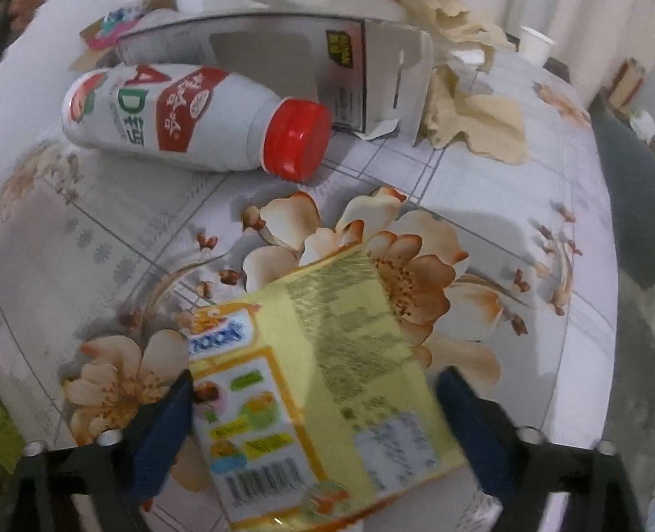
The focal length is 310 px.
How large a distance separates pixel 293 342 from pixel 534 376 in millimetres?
117

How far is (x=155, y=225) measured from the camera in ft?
0.503

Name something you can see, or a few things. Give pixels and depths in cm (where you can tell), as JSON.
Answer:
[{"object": "yellow snack bag", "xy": [319, 398], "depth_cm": 10.8}, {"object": "open grey carton", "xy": [294, 64], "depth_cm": 14.8}, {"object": "red cap", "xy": [297, 140]}]

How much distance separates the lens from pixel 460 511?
0.290ft

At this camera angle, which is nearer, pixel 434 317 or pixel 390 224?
pixel 434 317

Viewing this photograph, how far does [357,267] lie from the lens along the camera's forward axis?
0.138m

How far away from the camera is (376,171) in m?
0.174

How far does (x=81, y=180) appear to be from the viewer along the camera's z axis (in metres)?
0.174

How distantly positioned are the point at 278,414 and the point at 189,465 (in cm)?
4.8

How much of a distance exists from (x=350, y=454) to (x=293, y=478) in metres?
0.024

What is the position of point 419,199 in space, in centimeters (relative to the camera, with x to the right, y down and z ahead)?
(5.1, -3.8, 16.3)

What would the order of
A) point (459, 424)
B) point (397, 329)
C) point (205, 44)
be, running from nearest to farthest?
point (459, 424) → point (397, 329) → point (205, 44)

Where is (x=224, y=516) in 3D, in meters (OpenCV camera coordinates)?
(-0.043, 0.103, 0.089)

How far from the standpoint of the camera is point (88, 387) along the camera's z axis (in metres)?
0.110

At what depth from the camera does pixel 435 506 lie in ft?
0.298

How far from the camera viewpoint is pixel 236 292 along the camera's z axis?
135 millimetres

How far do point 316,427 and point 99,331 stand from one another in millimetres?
119
